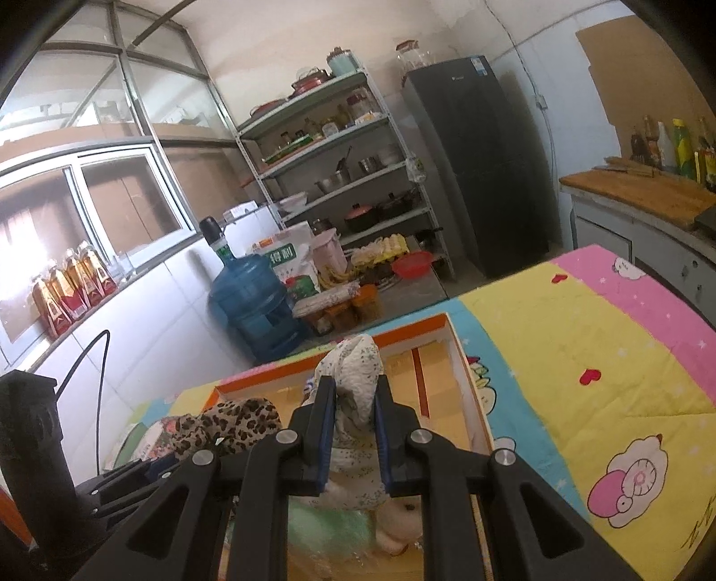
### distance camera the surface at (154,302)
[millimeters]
roughly 700 mm

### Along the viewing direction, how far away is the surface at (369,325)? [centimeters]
roughly 92.5 cm

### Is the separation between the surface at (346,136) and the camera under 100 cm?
no

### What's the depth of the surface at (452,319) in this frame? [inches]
roughly 11.1 in

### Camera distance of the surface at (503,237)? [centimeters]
roughly 158.2 cm

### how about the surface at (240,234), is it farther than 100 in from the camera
no

